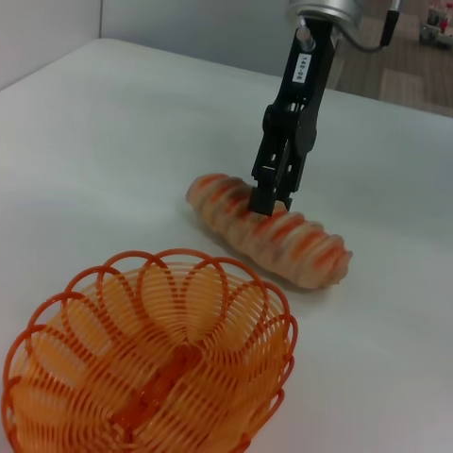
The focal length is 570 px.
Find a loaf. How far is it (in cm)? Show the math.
Location: (292, 243)
Edges: (189, 188), (344, 276)
Size in the image = sqrt((344 - 189)**2 + (276 - 188)**2) = 178 px
Physical size ~ 14.3 cm
Depth = focal length * physical size / size in the image = 570 * 14.3 / 178 = 45.8 cm
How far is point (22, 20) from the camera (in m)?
0.65
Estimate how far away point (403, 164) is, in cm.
64.9
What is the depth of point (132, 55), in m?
0.83
